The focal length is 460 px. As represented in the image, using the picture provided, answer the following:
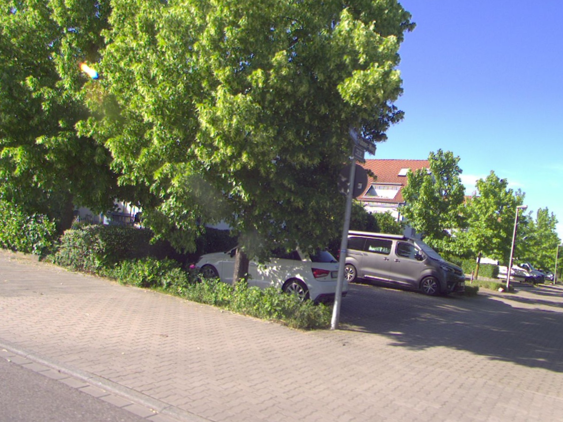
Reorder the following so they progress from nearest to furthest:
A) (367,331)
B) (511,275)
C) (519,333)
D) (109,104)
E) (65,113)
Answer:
1. (367,331)
2. (109,104)
3. (519,333)
4. (65,113)
5. (511,275)

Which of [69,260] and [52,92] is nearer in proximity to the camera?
[52,92]

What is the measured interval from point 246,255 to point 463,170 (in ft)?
46.1

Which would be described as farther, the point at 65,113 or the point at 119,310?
the point at 65,113

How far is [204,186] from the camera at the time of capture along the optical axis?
7704 mm

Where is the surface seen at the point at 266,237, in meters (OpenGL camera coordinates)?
(-0.28, -0.49, -8.84)

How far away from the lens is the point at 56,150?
34.0 ft

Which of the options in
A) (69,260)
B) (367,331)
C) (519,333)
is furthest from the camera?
(69,260)

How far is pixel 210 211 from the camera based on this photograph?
34.4 ft

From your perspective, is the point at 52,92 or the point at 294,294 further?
the point at 52,92

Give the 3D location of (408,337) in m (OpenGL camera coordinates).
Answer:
(2.31, -2.21, -8.19)

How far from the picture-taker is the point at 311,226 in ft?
28.2

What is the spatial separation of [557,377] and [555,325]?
730 centimetres

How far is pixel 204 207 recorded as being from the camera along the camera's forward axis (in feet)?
31.8

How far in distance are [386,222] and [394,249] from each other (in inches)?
1043

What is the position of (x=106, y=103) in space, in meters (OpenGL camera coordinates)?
(-3.21, 1.88, -8.90)

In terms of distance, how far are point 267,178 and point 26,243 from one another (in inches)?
328

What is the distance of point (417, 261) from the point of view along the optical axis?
16.3 metres

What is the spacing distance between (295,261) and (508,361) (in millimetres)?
4707

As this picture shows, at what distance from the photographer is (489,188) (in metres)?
27.6

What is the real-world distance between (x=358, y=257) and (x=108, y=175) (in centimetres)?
964

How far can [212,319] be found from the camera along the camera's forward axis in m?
7.65

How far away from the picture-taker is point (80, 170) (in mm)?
11542
